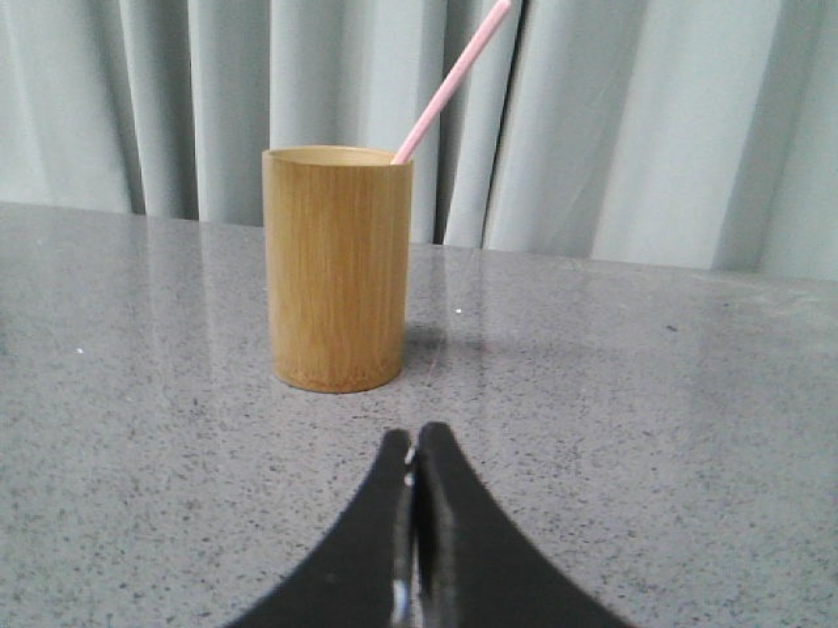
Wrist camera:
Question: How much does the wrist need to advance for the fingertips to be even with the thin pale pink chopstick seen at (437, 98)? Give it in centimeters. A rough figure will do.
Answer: The along-axis distance from the fingertips to the thin pale pink chopstick seen at (437, 98) works out to 25 centimeters.

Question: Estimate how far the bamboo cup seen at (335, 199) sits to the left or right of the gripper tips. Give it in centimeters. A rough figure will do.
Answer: The arm's lateral step to align the jaws with the bamboo cup seen at (335, 199) is 4 centimeters left.

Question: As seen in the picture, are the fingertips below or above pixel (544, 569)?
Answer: In the picture, the fingertips are above pixel (544, 569).

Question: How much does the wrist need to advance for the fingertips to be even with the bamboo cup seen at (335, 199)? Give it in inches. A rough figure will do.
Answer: For the fingertips to be even with the bamboo cup seen at (335, 199), the arm must advance 9 inches.

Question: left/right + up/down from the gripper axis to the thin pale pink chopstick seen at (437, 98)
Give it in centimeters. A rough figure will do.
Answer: In the end effector's frame, pointing the fingers straight at the thin pale pink chopstick seen at (437, 98) calls for a shift of 1 centimeter right and 5 centimeters up.

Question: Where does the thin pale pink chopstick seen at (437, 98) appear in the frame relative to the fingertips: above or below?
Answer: In the frame, the thin pale pink chopstick seen at (437, 98) is above the fingertips.

